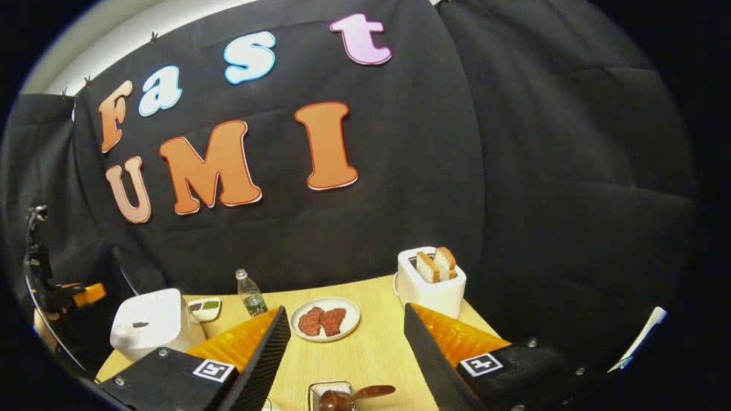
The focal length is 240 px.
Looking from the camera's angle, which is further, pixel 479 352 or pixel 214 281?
pixel 214 281

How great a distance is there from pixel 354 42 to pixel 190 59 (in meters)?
0.621

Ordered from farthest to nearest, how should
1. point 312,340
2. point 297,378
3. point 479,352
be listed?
point 312,340 > point 297,378 > point 479,352

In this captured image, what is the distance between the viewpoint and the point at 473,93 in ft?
2.408

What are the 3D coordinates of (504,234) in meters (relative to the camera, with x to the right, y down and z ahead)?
(0.505, 0.115, 0.750)

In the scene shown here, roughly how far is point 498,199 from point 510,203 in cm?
5.5

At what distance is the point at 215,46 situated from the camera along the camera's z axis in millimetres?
545

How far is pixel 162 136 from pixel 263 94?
1.398 ft

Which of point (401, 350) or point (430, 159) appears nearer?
point (401, 350)

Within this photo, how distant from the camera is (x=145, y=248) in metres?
0.691

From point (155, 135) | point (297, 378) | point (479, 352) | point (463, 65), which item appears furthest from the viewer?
point (463, 65)

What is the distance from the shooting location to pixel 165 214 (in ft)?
2.184

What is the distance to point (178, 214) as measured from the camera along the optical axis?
2.219 feet

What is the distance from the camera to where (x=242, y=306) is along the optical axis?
0.676m

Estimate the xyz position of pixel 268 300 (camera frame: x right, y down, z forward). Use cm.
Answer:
(-32.9, 37.9, 71.3)

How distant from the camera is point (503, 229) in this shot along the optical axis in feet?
2.469

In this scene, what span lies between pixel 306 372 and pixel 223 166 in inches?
28.18

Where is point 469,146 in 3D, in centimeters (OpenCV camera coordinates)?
(38.2, -24.0, 78.4)

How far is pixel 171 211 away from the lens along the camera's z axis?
26.28 inches

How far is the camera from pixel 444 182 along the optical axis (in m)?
0.802

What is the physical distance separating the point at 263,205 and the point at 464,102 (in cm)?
82.3

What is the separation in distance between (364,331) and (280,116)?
74.6cm

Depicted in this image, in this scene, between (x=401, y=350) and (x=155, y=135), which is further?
(x=155, y=135)
